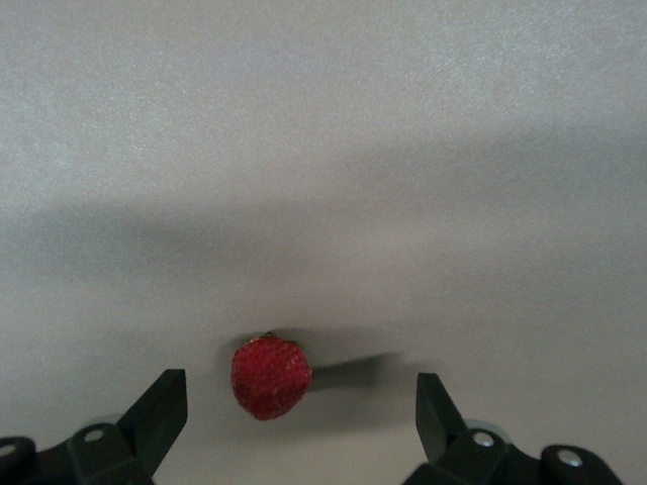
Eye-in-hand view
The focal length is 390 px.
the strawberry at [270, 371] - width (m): 0.031
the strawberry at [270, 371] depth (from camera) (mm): 148
